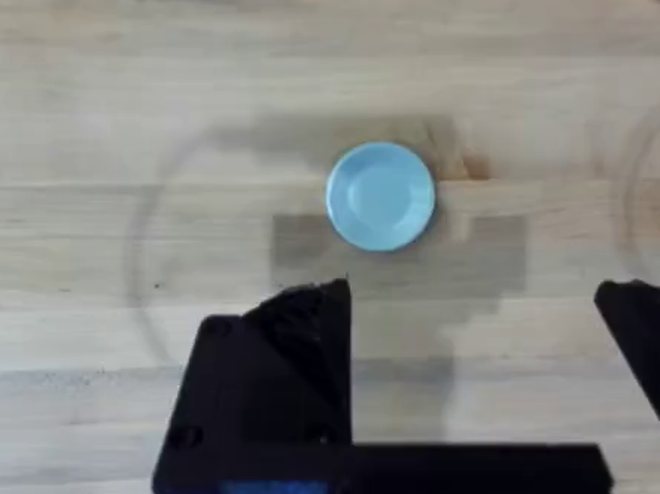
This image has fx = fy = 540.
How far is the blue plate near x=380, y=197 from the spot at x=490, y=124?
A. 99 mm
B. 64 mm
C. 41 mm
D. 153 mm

A

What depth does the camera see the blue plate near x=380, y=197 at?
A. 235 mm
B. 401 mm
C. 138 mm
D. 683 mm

B

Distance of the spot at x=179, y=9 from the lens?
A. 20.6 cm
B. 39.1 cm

B

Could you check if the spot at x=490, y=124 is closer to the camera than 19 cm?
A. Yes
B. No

B

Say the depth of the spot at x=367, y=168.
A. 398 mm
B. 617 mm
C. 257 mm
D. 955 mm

A

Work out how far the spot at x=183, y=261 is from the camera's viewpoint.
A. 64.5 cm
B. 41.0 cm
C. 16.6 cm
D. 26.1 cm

B

